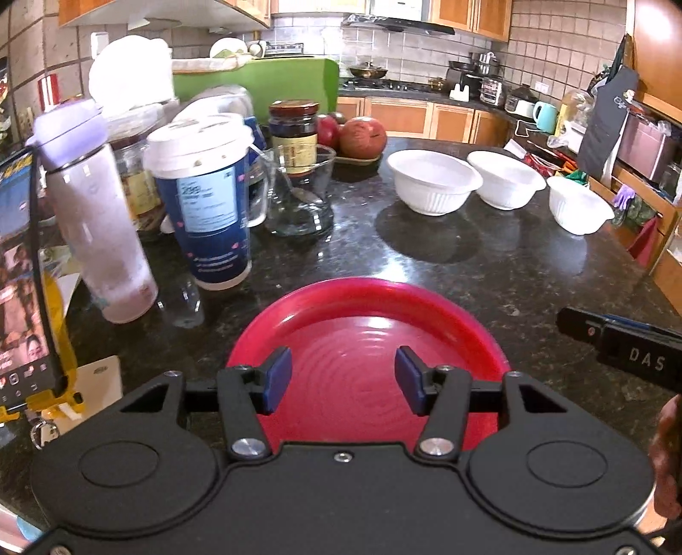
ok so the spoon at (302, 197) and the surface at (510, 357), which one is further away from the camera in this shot the spoon at (302, 197)
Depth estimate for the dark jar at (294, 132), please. about 34.0 centimeters
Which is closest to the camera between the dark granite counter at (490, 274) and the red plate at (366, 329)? the red plate
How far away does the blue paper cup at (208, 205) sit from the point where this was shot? about 20.7 centimeters
